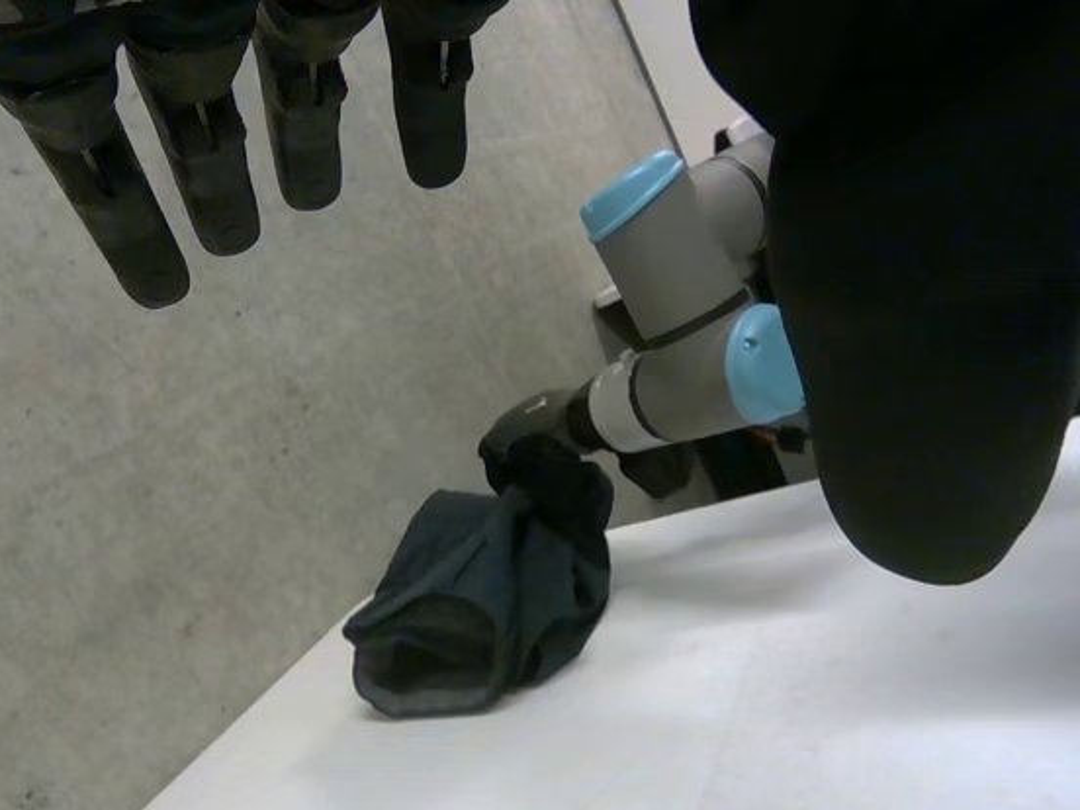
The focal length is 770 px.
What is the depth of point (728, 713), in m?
0.426
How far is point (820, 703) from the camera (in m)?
0.398
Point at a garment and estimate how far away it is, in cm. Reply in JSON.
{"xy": [495, 587], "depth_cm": 56.3}
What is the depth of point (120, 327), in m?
0.810
